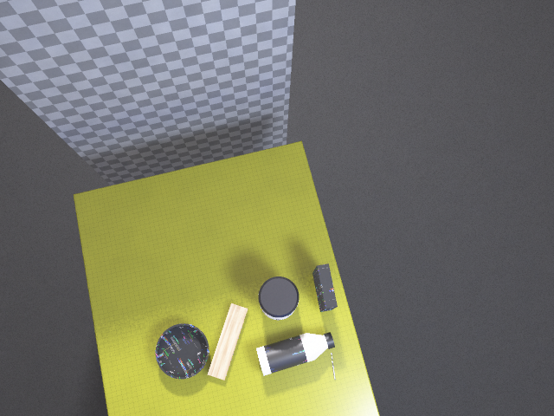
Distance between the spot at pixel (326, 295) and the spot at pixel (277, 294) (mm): 89 millimetres
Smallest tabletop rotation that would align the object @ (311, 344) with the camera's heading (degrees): 72 degrees
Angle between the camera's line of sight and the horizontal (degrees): 75 degrees
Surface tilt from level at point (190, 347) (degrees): 0 degrees
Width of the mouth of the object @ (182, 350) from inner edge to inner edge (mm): 95 millimetres
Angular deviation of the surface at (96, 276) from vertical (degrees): 90 degrees
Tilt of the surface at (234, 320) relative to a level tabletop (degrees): 0 degrees
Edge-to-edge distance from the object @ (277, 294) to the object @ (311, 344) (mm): 38 millimetres
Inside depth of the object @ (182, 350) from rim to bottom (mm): 23 millimetres
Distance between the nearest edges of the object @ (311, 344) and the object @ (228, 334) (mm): 42 millimetres
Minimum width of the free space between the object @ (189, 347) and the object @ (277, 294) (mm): 118 millimetres
